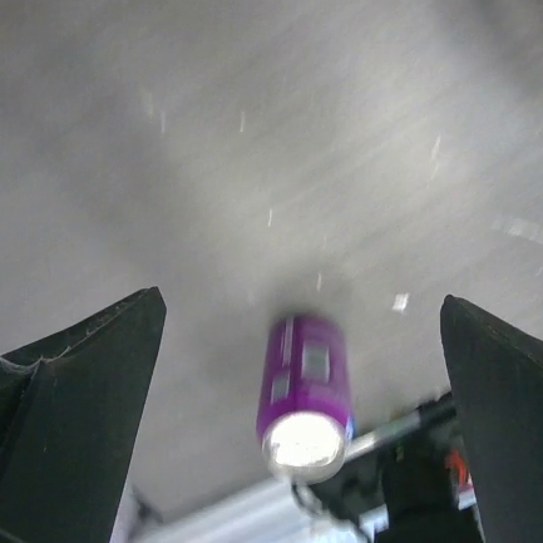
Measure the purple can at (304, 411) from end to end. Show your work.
Actual size: about 12.4 cm
Opposite edges: (304, 315), (304, 480)
Size in the image = 480 - 315 = 165 px
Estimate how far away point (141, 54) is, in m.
0.33
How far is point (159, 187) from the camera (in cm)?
36.3
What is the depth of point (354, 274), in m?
0.39
